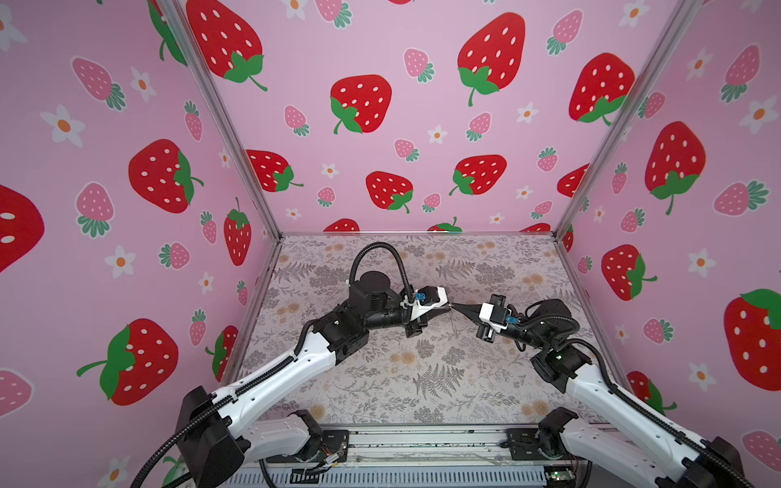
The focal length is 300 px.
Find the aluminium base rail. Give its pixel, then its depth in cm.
(455, 456), 74.6 cm
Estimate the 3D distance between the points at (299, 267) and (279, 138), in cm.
45.7
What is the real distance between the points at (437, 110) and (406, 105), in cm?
9.8
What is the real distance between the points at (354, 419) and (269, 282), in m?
0.58
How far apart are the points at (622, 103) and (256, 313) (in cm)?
133.3
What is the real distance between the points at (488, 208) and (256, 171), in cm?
87.3
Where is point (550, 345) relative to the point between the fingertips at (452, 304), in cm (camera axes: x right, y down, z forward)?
17.1, 6.4, -9.4
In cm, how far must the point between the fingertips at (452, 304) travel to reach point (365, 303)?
21.9
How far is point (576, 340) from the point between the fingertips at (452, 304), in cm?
25.4
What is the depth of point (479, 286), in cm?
107.9
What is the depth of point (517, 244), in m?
1.21
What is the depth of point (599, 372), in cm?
53.8
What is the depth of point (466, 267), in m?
1.14
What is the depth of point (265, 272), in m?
1.18
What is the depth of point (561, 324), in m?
0.54
